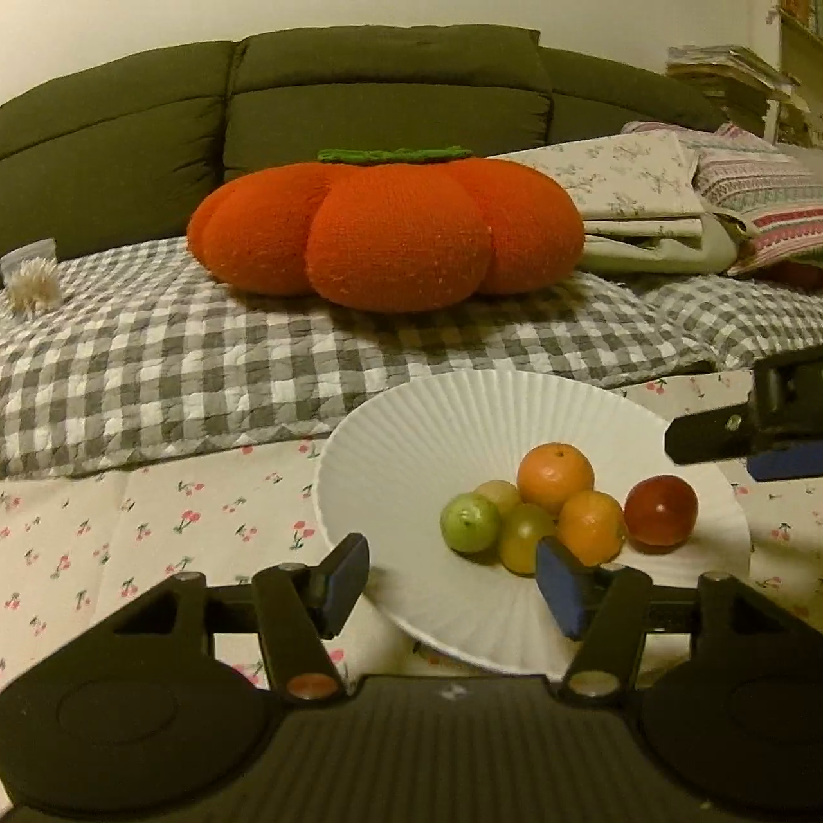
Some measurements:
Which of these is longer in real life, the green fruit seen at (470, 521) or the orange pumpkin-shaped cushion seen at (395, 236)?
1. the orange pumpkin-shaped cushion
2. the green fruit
1

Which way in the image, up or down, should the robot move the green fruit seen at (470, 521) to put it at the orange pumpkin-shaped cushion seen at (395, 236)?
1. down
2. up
2

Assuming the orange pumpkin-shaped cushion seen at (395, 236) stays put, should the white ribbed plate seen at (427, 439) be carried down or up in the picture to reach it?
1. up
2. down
1

